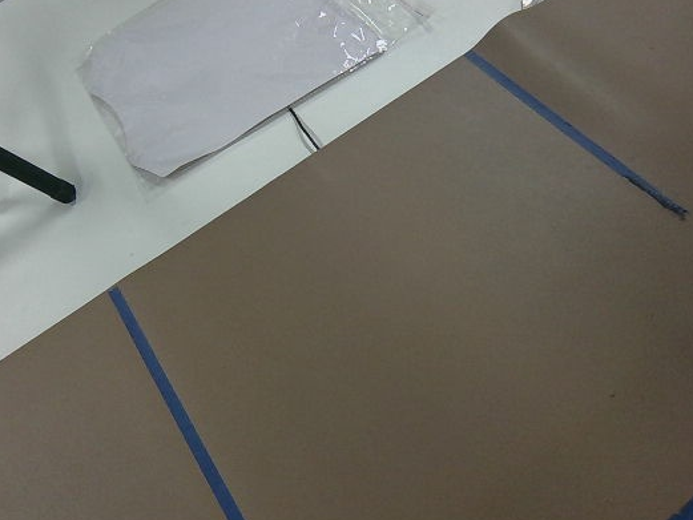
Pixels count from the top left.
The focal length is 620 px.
From this vantage point, how far off is point <286, 398>? (in mm) -> 468 mm
For point <652, 134> and point <333, 105>, which is farther from the camera? -> point <333, 105>
Find the distance between point <369, 277> and the camera. (in mm) -> 505 mm
Estimate the distance from the camera to point <468, 290>. (in mm) -> 485 mm
Please report the distance between the lens and point <585, 414>. (in mm) -> 426 mm
Between point <500, 9> and point <333, 105>, what's the distance? (in mm) -> 246 mm
is the camera less than 410 mm away from point <500, 9> -> no
Length of the straight line joining point <286, 398> and point <652, 134>? (in mm) -> 373 mm
